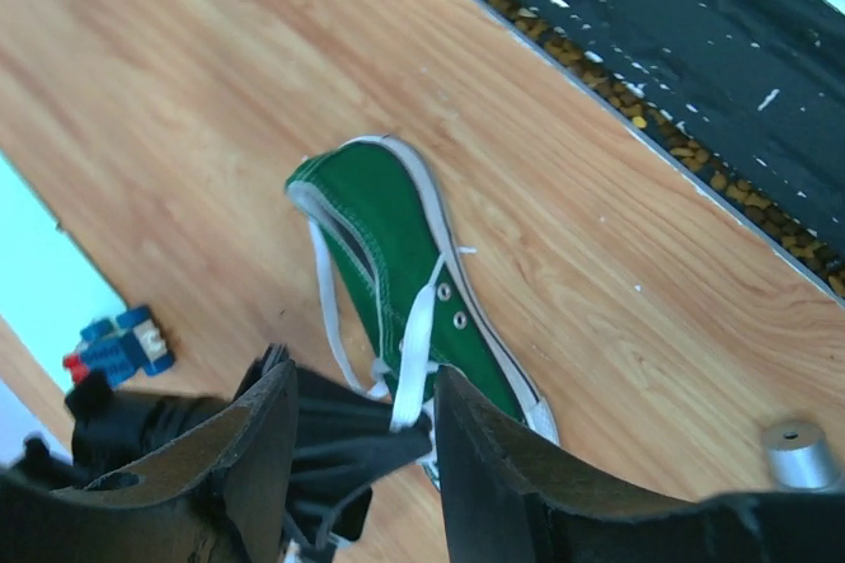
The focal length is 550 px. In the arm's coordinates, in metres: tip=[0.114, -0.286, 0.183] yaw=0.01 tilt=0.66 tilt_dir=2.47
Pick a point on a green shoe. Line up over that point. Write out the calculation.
Green shoe: at (362, 188)
Going straight down, the gripper lands at: (543, 205)
Offset right in the image ≈ -0.074 m
Offset up in the image ≈ 0.010 m
Image right, in the arm's axes = (cos(yaw), sin(yaw)) = (cos(0.01), sin(0.01)) = (1.000, 0.010)
Image up, in the arm's axes = (-sin(yaw), cos(yaw)) = (-0.010, 1.000)
Move = offset right * image right + offset up * image up = -0.074 * (1.000, 0.010) + 0.010 * (-0.010, 1.000) = (-0.074, 0.009) m
New position = tip + move = (0.114, -0.286) + (-0.074, 0.009) = (0.040, -0.277) m
Length of the move = sqrt((-0.074)^2 + 0.009^2) = 0.075 m
Lined up before the move (within 0.02 m)? 0.075 >= 0.02, so no
